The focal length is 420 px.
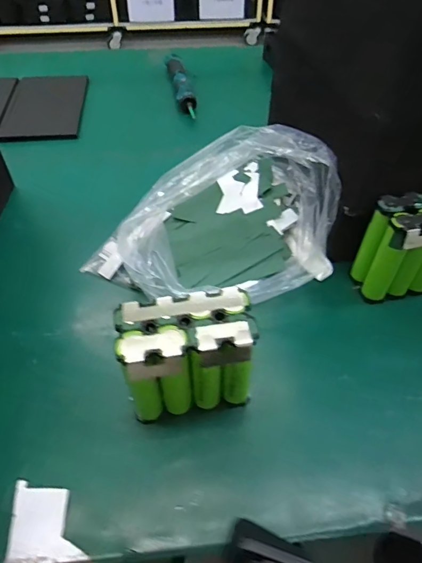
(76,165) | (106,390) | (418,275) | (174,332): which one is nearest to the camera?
(174,332)

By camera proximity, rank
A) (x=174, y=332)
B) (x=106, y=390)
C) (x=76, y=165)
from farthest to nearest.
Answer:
(x=76, y=165), (x=106, y=390), (x=174, y=332)

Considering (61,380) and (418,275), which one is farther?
(418,275)

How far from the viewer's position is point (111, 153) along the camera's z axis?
2.882 feet

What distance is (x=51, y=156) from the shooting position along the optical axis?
874mm

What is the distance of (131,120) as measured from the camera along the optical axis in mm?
946

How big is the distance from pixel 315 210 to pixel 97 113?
0.608 meters

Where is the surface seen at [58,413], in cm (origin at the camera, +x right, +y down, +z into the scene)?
(-18.2, 15.7, 50.3)

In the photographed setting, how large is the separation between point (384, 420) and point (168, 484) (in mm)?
267

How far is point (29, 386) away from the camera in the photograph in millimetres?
523

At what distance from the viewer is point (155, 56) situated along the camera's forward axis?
1202mm

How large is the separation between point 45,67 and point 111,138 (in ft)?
1.412

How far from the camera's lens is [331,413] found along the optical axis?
1.772 ft

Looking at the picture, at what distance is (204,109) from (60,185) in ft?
1.226

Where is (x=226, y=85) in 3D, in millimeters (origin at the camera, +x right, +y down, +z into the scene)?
(40, -503, 1078)

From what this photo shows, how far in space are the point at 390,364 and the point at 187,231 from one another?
1.171 feet

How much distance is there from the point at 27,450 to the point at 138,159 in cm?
58.9

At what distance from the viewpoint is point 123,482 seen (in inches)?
17.89

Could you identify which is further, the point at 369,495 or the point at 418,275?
the point at 418,275

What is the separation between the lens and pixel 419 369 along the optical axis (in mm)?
546

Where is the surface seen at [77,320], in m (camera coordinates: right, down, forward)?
(-0.188, 0.054, 0.592)

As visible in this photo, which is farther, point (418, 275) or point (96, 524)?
point (418, 275)

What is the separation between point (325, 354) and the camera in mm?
586
